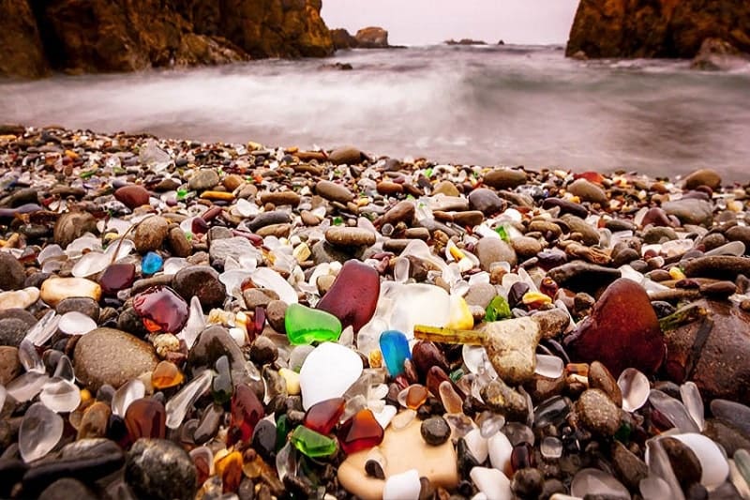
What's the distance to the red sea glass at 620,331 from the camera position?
The camera is 6.1 inches from the red sea glass at 620,331.
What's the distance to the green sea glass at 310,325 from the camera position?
The camera is 6.5 inches from the green sea glass at 310,325.
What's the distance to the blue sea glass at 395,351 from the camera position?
The camera is 6.1 inches from the blue sea glass at 395,351.
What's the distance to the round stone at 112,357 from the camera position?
The camera is 5.8 inches from the round stone at 112,357.
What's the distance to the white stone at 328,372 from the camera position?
The camera is 5.8 inches from the white stone at 328,372.
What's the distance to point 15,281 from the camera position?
The camera is 7.5 inches from point 15,281.
